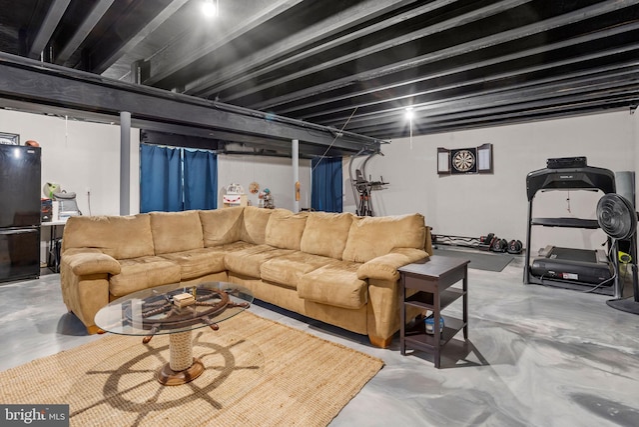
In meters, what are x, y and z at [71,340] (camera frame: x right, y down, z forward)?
(-1.95, 1.00, 2.49)

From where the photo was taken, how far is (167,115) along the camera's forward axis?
14.7 ft

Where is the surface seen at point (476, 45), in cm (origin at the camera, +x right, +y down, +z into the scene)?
(158, -169, 319)

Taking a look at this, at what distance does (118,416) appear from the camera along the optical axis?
162 cm

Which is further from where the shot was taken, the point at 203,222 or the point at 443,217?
the point at 443,217

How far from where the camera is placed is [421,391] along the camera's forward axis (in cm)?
187

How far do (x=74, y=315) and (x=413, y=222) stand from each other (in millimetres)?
3310

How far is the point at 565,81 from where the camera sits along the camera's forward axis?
4.31m

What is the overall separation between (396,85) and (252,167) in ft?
15.0

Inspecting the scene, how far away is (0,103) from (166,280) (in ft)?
11.2

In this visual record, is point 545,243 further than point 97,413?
Yes

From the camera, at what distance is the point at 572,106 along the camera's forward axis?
17.7ft

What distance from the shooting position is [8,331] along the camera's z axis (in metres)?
2.66

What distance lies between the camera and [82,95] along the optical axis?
3732 millimetres

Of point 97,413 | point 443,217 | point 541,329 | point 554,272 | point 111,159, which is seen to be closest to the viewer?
point 97,413

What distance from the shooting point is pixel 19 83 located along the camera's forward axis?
3.33 meters

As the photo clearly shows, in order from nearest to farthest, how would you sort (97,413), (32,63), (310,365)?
(97,413) → (310,365) → (32,63)

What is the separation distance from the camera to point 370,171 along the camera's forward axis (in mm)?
8836

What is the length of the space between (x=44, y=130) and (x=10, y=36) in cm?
195

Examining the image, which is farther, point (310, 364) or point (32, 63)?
point (32, 63)

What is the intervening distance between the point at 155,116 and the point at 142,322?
3.45 m

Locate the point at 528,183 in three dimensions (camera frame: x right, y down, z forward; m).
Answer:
(2.87, -0.41, 4.35)

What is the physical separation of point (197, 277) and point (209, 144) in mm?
4254
